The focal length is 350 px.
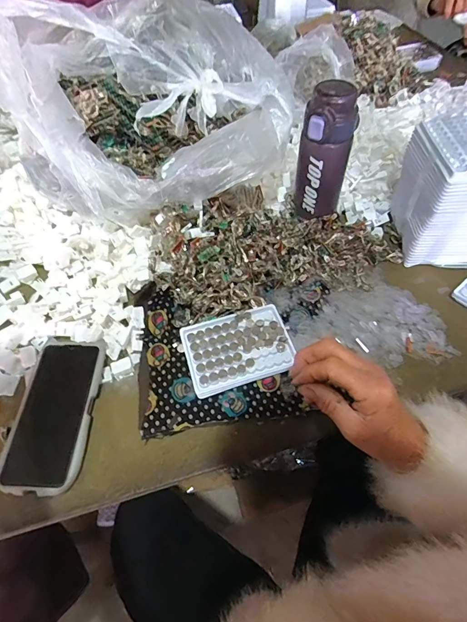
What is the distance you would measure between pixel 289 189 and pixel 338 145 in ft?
0.40

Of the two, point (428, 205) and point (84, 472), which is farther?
point (428, 205)

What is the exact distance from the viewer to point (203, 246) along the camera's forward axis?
1.544 feet

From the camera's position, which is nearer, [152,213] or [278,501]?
[152,213]

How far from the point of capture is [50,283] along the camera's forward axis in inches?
20.39

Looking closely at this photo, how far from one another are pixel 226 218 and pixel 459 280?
1.195ft

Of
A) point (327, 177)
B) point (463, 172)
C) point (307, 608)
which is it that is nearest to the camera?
point (307, 608)

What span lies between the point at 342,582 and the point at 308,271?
358 millimetres

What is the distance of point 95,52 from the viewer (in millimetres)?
560

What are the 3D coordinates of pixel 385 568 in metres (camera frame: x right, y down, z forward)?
(0.118, 0.200, 0.273)

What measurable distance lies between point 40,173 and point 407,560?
0.61 m

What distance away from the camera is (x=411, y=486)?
0.30 metres

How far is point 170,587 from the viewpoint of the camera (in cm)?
49.0

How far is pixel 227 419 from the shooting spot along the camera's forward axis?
40.0 centimetres

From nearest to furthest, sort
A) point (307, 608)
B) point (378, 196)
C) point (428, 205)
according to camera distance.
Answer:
point (307, 608) < point (428, 205) < point (378, 196)

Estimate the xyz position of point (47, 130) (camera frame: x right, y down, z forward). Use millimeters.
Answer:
(-233, -226, 440)

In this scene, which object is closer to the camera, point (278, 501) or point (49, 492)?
point (49, 492)

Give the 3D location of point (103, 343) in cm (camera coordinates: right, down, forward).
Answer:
(-16.7, 4.2, 45.2)

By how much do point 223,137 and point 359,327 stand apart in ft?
0.99

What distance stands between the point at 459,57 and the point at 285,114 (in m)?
0.94

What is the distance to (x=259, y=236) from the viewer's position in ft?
1.67

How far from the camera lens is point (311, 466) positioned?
0.72 m

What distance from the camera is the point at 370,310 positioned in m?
0.47
